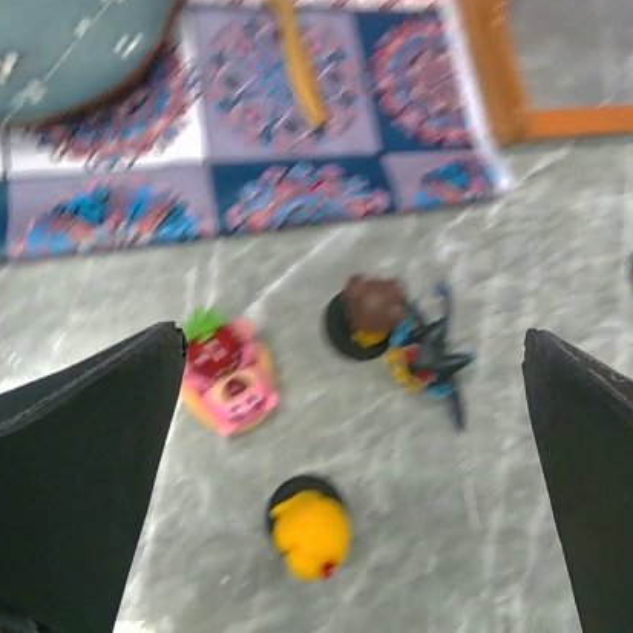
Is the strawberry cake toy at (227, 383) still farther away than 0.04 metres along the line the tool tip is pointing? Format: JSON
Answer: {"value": true}
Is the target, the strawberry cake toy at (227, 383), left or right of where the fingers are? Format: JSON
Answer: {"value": "left"}
